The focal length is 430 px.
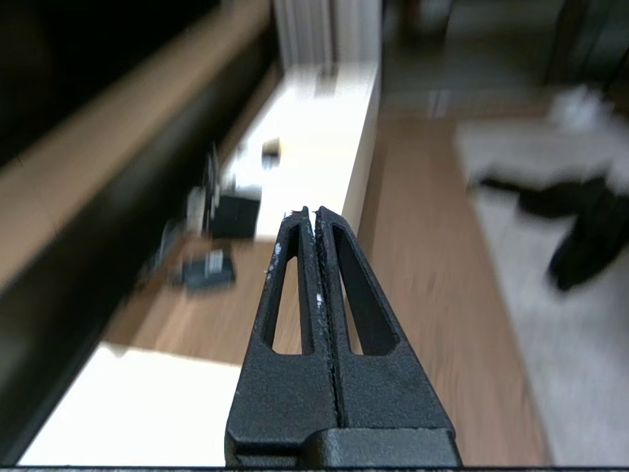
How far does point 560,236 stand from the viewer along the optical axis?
154.4cm

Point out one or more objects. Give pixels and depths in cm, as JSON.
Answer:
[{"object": "low TV cabinet", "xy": [198, 328], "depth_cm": 76.7}]

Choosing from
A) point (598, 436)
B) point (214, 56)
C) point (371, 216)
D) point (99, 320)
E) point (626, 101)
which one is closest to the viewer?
point (99, 320)

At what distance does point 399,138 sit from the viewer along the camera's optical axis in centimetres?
227.5

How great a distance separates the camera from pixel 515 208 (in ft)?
5.58

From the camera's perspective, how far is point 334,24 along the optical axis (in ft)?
7.08

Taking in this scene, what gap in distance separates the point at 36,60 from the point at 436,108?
2309 mm

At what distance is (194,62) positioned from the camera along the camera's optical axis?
1.26 metres

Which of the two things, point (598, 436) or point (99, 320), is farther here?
point (598, 436)

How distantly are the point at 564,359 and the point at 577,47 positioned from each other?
196.0cm

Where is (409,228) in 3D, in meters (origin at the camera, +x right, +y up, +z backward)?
(0.347, 0.029, -1.661)

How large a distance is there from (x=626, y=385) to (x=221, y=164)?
1.20m

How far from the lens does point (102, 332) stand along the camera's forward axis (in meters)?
0.79

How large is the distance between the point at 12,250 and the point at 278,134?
0.95 metres

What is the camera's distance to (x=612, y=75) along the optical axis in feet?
7.95

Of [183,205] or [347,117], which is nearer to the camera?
[183,205]

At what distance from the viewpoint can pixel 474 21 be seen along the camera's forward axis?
8.144 feet

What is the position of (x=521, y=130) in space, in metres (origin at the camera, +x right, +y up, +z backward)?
(0.995, 0.513, -2.209)
